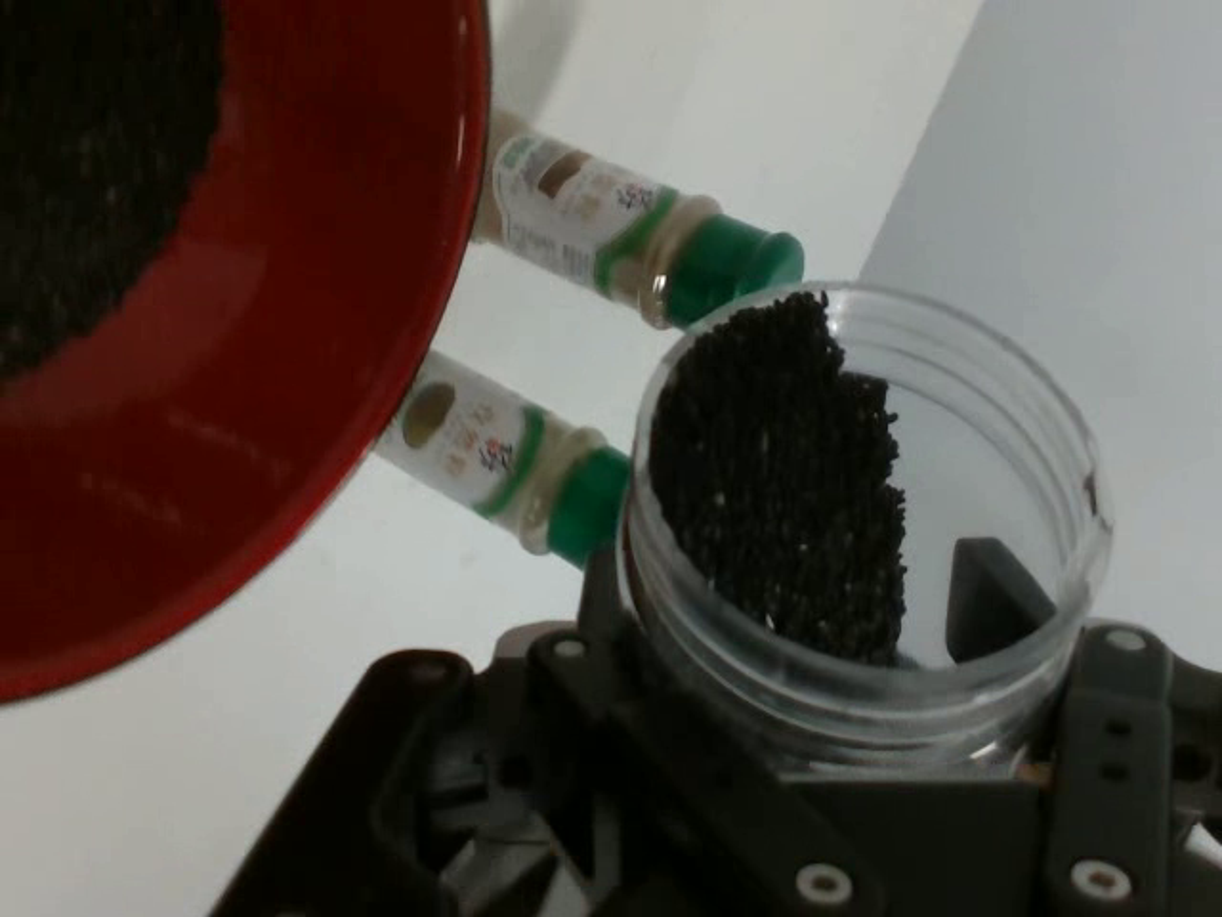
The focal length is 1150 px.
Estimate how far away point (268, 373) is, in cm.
24.2
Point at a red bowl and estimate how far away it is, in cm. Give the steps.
Pixel: (176, 444)
Edges: (135, 288), (378, 427)
Span in pixels = sqrt((378 - 135)**2 + (427 - 288)**2) = 280 px
Actual span ~ 5.6 cm
Distance from the camera = focal length * actual span / span in pixels = 1150 * 5.6 / 280 = 23.0 cm
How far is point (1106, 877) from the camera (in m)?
0.097
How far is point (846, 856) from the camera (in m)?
0.095
